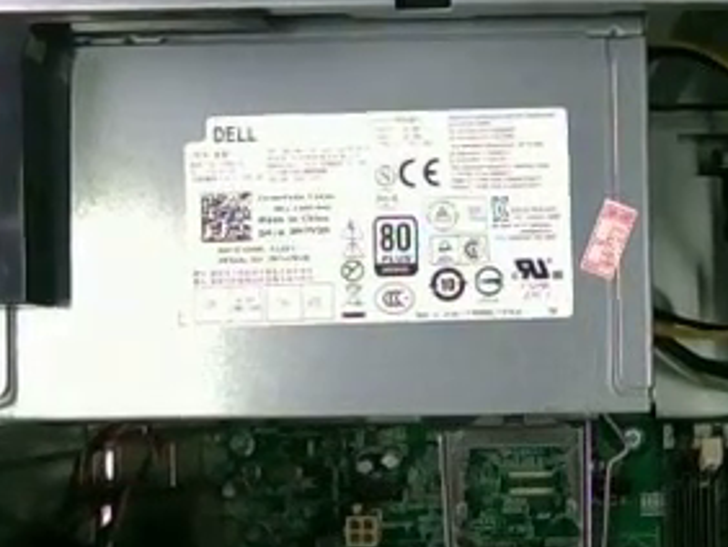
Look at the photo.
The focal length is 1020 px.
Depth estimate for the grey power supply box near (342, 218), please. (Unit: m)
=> 0.206 meters
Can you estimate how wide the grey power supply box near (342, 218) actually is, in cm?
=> 7.9 centimeters
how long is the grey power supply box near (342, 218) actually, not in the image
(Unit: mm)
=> 115 millimeters
